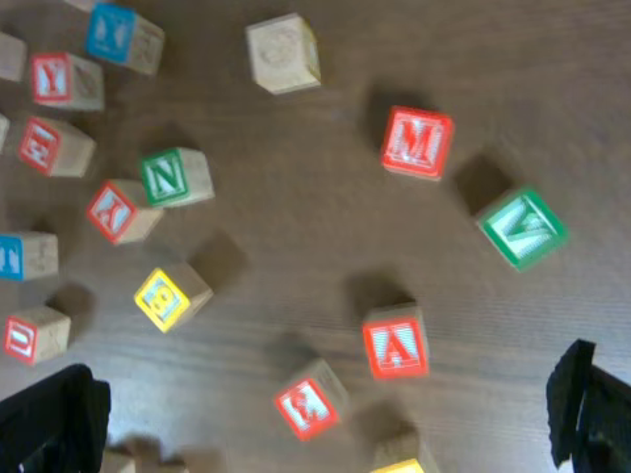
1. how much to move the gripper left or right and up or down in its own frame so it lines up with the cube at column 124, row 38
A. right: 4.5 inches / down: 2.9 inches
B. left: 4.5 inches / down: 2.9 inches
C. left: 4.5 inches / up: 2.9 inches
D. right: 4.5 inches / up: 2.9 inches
C
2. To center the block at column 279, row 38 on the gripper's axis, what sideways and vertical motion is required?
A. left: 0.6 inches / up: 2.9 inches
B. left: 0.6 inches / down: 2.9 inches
A
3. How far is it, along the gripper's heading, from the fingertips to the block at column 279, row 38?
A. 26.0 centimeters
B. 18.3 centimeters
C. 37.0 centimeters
B
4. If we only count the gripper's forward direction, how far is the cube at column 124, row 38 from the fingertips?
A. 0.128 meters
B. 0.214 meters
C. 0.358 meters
B
